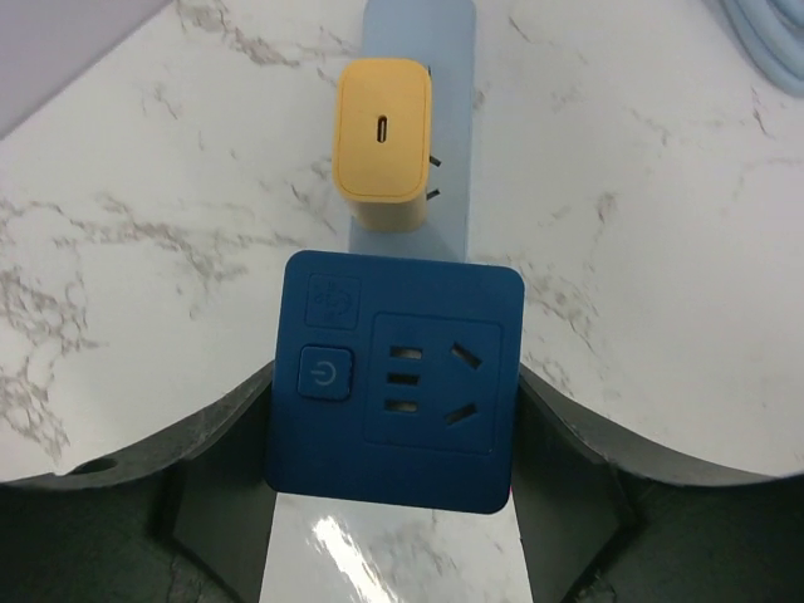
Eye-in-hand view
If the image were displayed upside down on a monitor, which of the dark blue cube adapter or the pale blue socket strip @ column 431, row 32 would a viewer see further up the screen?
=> the dark blue cube adapter
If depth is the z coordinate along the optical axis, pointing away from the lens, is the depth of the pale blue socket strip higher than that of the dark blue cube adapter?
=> yes
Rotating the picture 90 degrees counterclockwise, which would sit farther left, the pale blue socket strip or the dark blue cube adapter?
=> the pale blue socket strip
